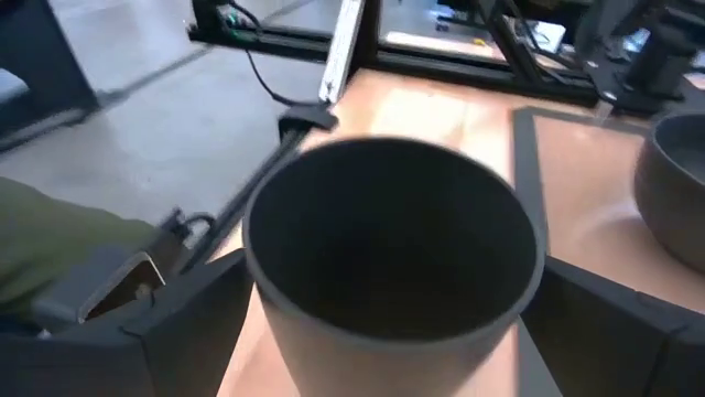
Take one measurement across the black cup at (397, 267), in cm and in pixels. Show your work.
Actual size ≈ 6.9 cm
Opposite edges: (249, 267), (542, 267)
Size in the image = 542 - 249 = 293 px
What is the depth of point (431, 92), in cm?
45.6
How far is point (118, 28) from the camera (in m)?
2.878
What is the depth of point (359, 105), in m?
0.421
